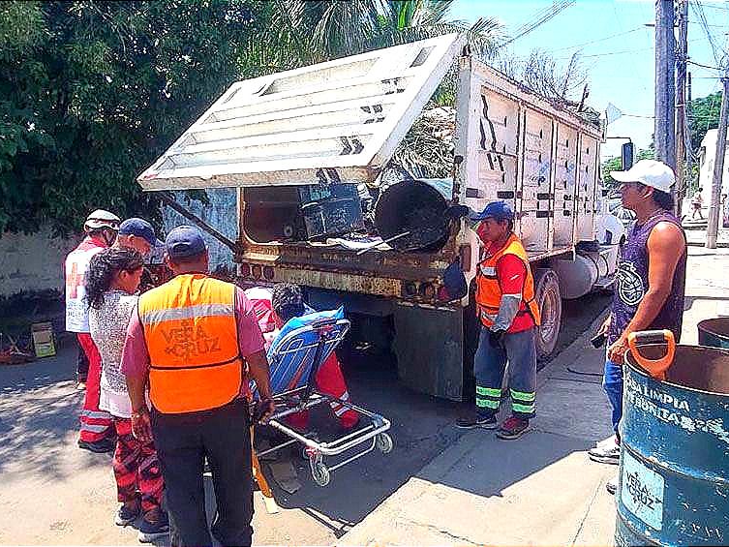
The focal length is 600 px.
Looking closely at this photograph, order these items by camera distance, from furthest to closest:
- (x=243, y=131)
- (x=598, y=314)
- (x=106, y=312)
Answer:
1. (x=598, y=314)
2. (x=243, y=131)
3. (x=106, y=312)

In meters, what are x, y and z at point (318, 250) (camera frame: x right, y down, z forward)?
(-0.38, -0.19, 4.92)

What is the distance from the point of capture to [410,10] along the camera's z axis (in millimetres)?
12668

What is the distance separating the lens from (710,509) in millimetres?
2048

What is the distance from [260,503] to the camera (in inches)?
134

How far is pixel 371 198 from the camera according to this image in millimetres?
6527

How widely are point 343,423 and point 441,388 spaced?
810mm

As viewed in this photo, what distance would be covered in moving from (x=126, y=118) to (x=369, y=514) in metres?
4.57

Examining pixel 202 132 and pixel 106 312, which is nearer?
pixel 106 312

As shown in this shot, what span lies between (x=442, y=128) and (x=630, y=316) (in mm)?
6438

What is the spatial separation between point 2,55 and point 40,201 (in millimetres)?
2538

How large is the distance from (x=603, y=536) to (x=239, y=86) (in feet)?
15.3

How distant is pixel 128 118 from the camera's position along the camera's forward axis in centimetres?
595

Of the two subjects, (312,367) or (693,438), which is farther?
(312,367)

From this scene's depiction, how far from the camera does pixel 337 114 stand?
396 centimetres

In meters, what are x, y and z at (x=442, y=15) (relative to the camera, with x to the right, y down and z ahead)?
(1.77, -5.82, 13.46)

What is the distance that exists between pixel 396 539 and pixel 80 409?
325cm

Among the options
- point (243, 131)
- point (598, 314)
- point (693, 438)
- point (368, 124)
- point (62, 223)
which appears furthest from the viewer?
point (598, 314)

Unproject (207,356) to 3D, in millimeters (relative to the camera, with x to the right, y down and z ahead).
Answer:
(-612, 325, 2329)

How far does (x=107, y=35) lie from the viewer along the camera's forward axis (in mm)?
4504

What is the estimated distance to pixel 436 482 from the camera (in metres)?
3.33

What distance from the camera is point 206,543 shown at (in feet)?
8.29
